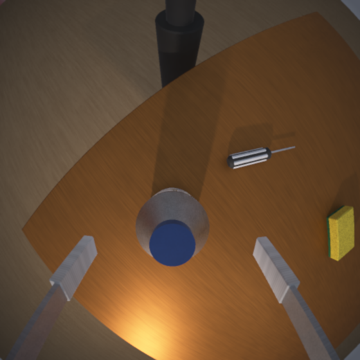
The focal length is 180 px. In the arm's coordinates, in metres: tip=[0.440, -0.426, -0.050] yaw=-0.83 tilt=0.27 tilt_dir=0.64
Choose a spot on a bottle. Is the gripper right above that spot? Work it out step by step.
Bottle: pixel (172, 232)
Spot straight below the gripper: (174, 245)
Offset right in the image ≈ 0.000 m
Offset up in the image ≈ 0.008 m
Image right, in the arm's axes = (cos(yaw), sin(yaw)) = (cos(-0.83), sin(-0.83)) = (0.675, -0.738)
Image up, in the arm's axes = (-sin(yaw), cos(yaw)) = (0.738, 0.675)
Move = offset right × image right + offset up × image up = 0.000 × (0.675, -0.738) + 0.008 × (0.738, 0.675) = (0.006, 0.005) m
Goal = tip + move = (0.440, -0.426) + (0.006, 0.005) = (0.446, -0.421) m
Distance to move = √(0.006² + 0.005²) = 0.008 m
Lined up (within 0.02 m)? 0.008 < 0.02, so yes
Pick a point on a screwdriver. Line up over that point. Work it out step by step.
Screwdriver: pixel (251, 157)
Spot straight below the gripper: (174, 245)
Offset right in the image ≈ 0.108 m
Offset up in the image ≈ 0.075 m
Image right, in the arm's axes = (cos(yaw), sin(yaw)) = (cos(-0.83), sin(-0.83)) = (0.675, -0.738)
Image up, in the arm's axes = (-sin(yaw), cos(yaw)) = (0.738, 0.675)
Move = offset right × image right + offset up × image up = 0.108 × (0.675, -0.738) + 0.075 × (0.738, 0.675) = (0.128, -0.029) m
Goal = tip + move = (0.440, -0.426) + (0.128, -0.029) = (0.568, -0.455) m
Distance to move = √(0.128² + (-0.029)²) = 0.131 m
Lined up before the move (within 0.02 m)? 0.131 ≥ 0.02, so no
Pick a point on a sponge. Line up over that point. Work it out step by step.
Sponge: pixel (341, 232)
Spot straight below the gripper: (174, 245)
Offset right in the image ≈ 0.310 m
Offset up in the image ≈ -0.053 m (measured parallel to the ground, though from here the point appears above the landing spot)
Image right, in the arm's axes = (cos(yaw), sin(yaw)) = (cos(-0.83), sin(-0.83)) = (0.675, -0.738)
Image up, in the arm's axes = (-sin(yaw), cos(yaw)) = (0.738, 0.675)
Move = offset right × image right + offset up × image up = 0.310 × (0.675, -0.738) + (-0.053) × (0.738, 0.675) = (0.170, -0.265) m
Goal = tip + move = (0.440, -0.426) + (0.170, -0.265) = (0.610, -0.691) m
Distance to move = √(0.170² + (-0.265)²) = 0.315 m
Lined up before the move (within 0.02 m)? 0.315 ≥ 0.02, so no
